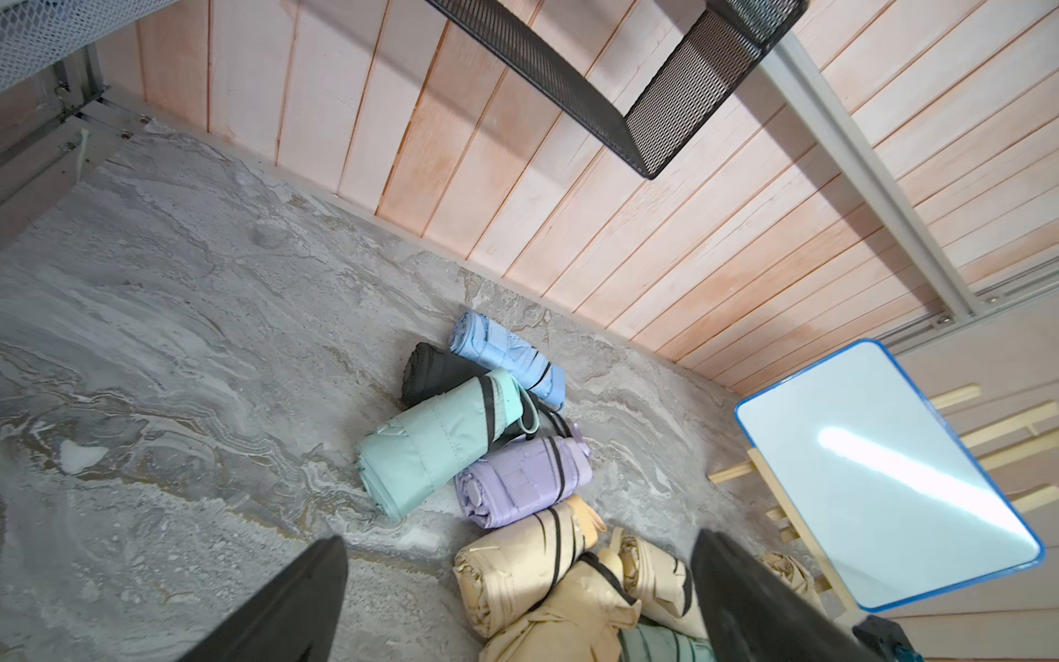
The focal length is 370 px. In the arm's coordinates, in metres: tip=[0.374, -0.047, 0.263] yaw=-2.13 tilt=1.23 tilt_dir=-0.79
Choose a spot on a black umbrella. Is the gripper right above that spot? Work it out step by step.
Black umbrella: pixel (435, 373)
Where the gripper would land: (320, 623)
Offset right in the picture ≈ 0.036 m
Offset up in the picture ≈ 0.183 m
Picture right, in the arm's axes = (cos(yaw), sin(yaw)) = (cos(-2.13), sin(-2.13)) = (-0.531, -0.848)
Picture up, in the arm's axes = (-sin(yaw), cos(yaw)) = (0.848, -0.531)
Move = offset right × picture right + offset up × picture up = 0.036 × (-0.531, -0.848) + 0.183 × (0.848, -0.531) = (0.136, -0.128) m
Target = tip + move = (0.374, -0.047) + (0.136, -0.128) = (0.510, -0.175) m
Distance to move = √(0.136² + (-0.128)²) = 0.187 m
Lined up (within 0.02 m)? 0.187 ≥ 0.02, so no
